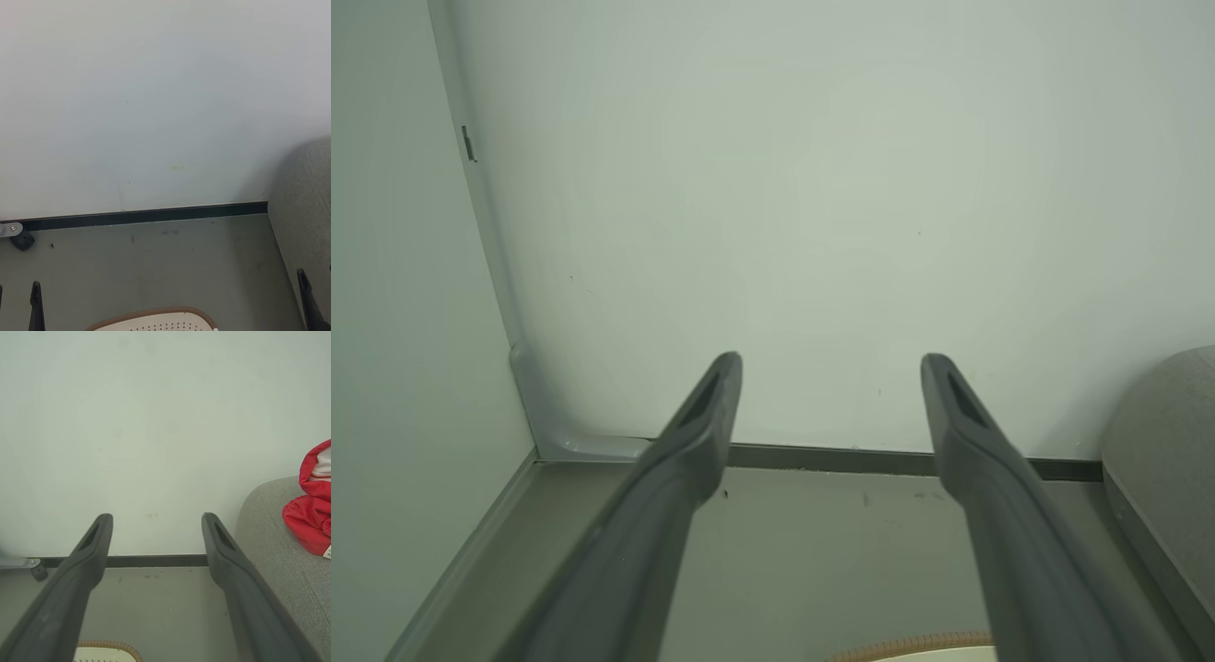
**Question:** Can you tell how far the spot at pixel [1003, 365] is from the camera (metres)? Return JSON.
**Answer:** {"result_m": 0.653}

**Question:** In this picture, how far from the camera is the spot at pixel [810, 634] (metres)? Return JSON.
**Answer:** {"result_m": 0.532}

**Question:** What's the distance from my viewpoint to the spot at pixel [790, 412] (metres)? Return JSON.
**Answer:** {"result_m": 0.728}

